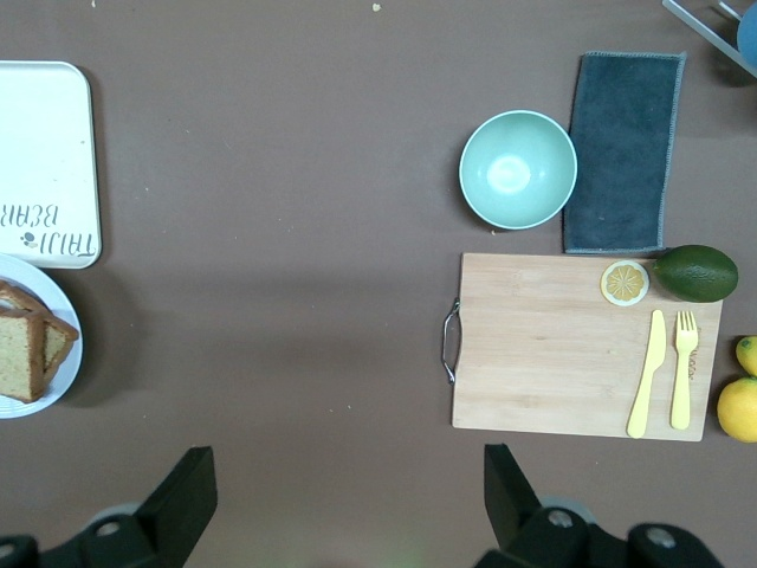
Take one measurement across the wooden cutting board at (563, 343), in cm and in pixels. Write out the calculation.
True span ~ 32.2 cm
Opposite edges: (462, 338), (714, 352)
Span in the image = sqrt((714 - 462)**2 + (352 - 338)**2) = 252 px
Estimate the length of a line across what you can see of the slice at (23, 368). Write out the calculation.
True span ~ 12.0 cm
Opposite edges: (23, 310), (23, 401)
Span in the image = 401 - 310 = 91 px
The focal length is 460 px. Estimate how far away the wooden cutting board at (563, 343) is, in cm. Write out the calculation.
Depth = focal length * true span / span in the image = 460 * 32.2 / 252 = 58.8 cm
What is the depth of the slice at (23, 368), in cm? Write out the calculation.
Depth = focal length * true span / span in the image = 460 * 12.0 / 91 = 60.7 cm
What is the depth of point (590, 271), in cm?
57.6
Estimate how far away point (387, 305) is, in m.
0.61
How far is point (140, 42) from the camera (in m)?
0.58
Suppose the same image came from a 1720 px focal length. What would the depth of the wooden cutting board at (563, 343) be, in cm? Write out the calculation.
Depth = focal length * true span / span in the image = 1720 * 32.2 / 252 = 219.8 cm
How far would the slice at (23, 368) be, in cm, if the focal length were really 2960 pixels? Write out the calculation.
Depth = focal length * true span / span in the image = 2960 * 12.0 / 91 = 390.3 cm
